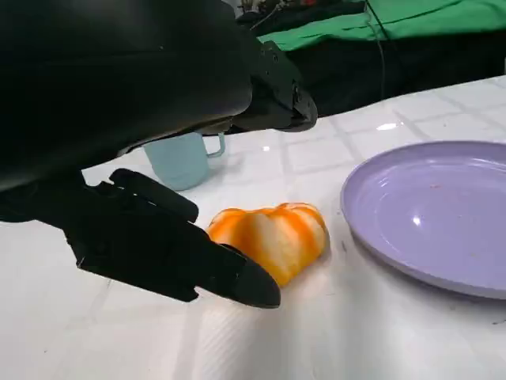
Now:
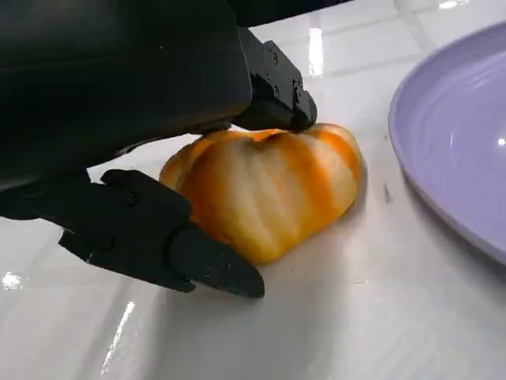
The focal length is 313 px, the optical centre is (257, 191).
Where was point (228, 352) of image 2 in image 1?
[263, 339]
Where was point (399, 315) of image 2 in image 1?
[358, 306]
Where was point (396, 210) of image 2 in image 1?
[350, 254]
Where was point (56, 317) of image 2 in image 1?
[128, 339]
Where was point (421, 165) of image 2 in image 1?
[361, 227]
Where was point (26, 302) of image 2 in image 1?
[97, 333]
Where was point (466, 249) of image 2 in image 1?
[388, 271]
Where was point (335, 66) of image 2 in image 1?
[300, 167]
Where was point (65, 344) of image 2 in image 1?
[143, 353]
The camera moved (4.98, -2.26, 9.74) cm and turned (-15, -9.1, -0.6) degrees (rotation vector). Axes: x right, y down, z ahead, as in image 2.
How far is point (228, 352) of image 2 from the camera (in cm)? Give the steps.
Same point in image 1: (263, 339)
Lens distortion: small
Corrected for the turn = (263, 339) rotated by (15, 9.1, 0.6) degrees = (310, 249)
Parallax in y = 249 − 352 = -103 px
Pixels from centre = 249 − 191 = 58 px
Depth = (focal length × move down − pixels from centre × move ahead) ÷ parallax = (313 × (-2.26) − 58 × 9.74) ÷ (-103) = (-707.38 − 564.92) ÷ (-103) = -1272.3 ÷ (-103) = 12.4 cm
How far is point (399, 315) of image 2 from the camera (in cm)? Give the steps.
Same point in image 1: (358, 306)
Lens distortion: small
Corrected for the turn = (358, 306) rotated by (15, 9.1, 0.6) degrees = (408, 225)
Parallax in y = 225 − 315 = -90 px
Pixels from centre = 225 − 191 = 34 px
Depth = (focal length × move down − pixels from centre × move ahead) ÷ parallax = (313 × (-2.26) − 34 × 9.74) ÷ (-90) = (-707.38 − 331.16) ÷ (-90) = -1038.54 ÷ (-90) = 11.5 cm
